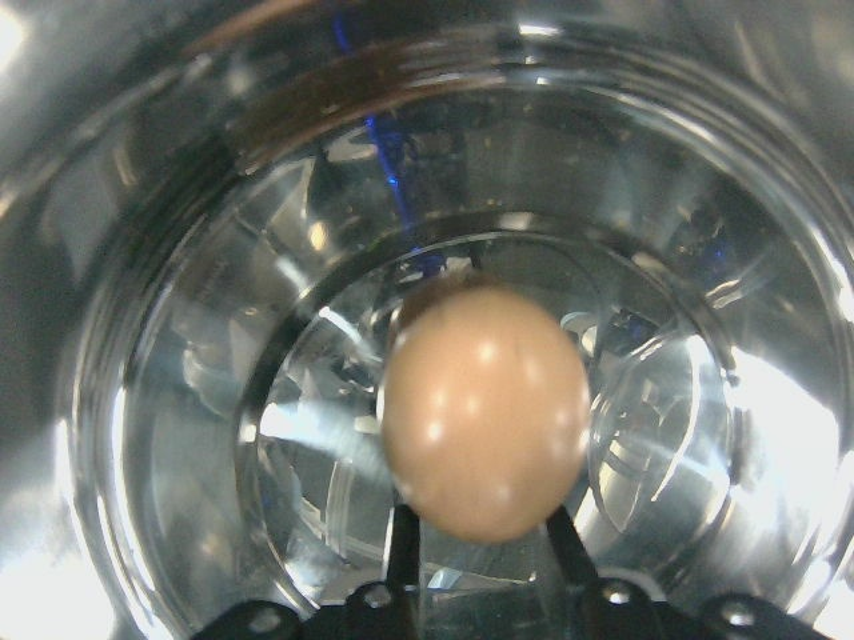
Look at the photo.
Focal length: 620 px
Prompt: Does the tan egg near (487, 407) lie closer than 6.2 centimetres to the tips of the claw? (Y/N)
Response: Y

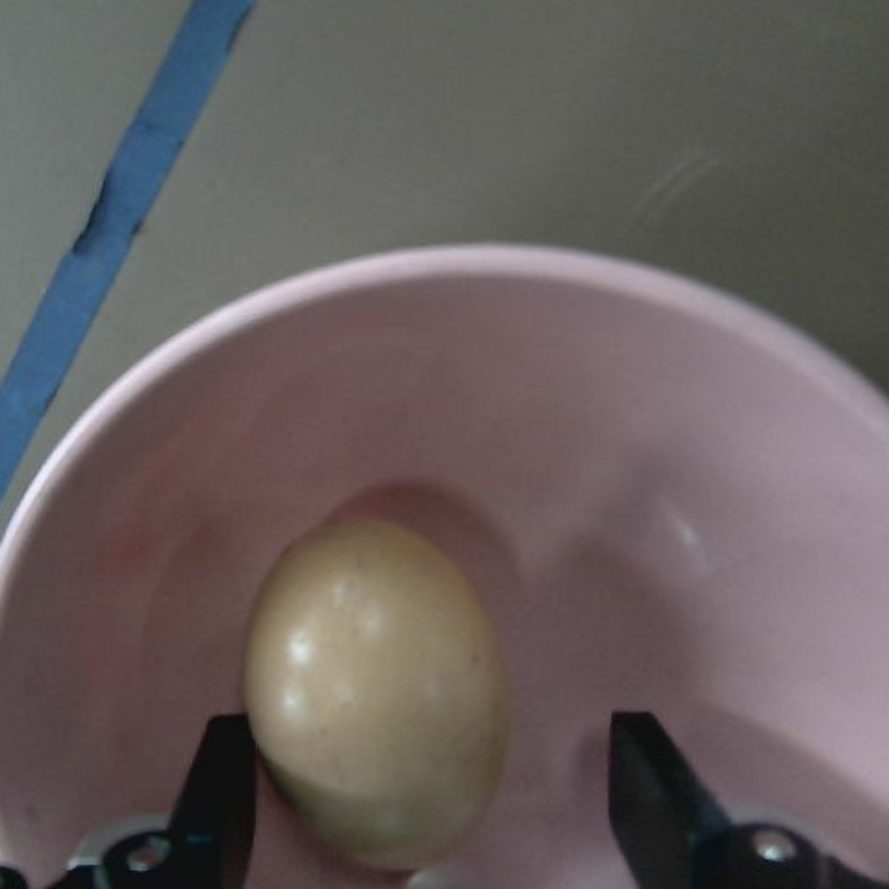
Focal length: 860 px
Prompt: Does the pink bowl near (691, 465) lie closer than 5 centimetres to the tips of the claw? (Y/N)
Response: N

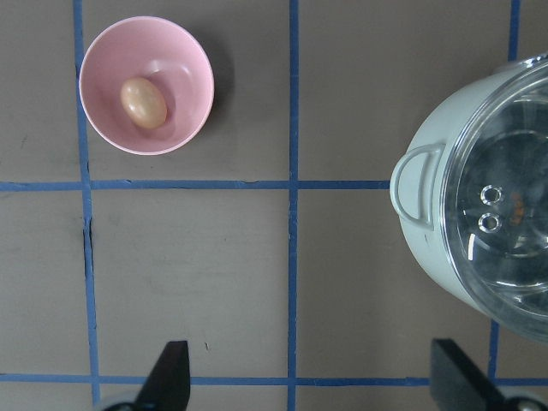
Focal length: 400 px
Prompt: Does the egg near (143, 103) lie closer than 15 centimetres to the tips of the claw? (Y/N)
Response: N

